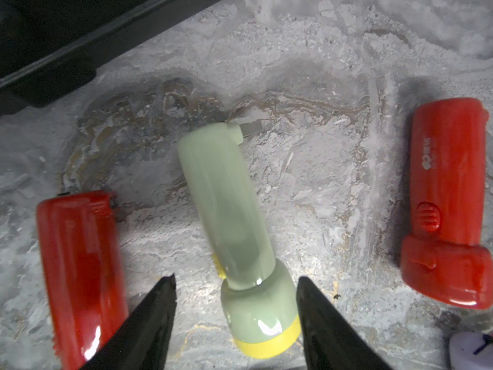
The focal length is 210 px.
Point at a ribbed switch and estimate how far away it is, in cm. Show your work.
Location: (428, 217)
Edge pixels: (428, 202), (428, 231)
Size in pixels = 231 - 202 = 29 px
Real size: about 1.8 cm
Distance = focal length * real size / size in pixels = 210 * 1.8 / 29 = 13.0 cm
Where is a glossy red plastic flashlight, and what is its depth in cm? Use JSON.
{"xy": [81, 270], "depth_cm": 11.2}
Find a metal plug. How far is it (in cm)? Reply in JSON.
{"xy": [250, 128], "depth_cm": 14.9}
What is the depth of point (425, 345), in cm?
17.4
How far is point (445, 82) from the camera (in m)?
0.164
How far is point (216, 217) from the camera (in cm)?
11.7
